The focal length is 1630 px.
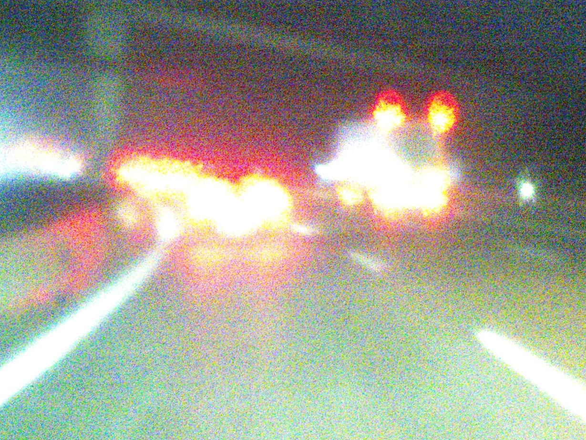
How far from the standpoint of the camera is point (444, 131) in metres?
67.0

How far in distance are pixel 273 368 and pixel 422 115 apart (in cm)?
5424

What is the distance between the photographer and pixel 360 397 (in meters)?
11.7

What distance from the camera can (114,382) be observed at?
12.4 metres

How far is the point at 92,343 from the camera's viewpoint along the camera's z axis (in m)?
15.4

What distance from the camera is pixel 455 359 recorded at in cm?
1424

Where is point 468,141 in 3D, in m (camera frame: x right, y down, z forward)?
(7.23, -3.21, 67.11)

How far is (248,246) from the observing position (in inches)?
1396

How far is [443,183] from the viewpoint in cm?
6713

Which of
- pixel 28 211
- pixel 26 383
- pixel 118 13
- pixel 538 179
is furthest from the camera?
pixel 538 179

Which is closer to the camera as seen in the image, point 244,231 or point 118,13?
point 244,231

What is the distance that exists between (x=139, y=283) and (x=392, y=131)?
43.7m

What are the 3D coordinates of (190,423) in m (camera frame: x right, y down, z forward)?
(-0.65, 1.27, 10.33)

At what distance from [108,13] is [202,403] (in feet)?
148

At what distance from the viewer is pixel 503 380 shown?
12915 millimetres

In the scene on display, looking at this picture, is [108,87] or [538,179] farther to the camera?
[538,179]

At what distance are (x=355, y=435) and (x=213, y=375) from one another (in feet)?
9.40

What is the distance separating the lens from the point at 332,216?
35446 millimetres

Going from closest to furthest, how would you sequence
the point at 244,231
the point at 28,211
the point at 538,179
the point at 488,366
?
the point at 488,366
the point at 28,211
the point at 244,231
the point at 538,179

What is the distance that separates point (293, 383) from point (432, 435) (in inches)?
113

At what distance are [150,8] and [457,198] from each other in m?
17.2

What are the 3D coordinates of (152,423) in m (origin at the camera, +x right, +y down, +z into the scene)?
(-0.88, 1.27, 10.27)

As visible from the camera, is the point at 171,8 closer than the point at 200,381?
No
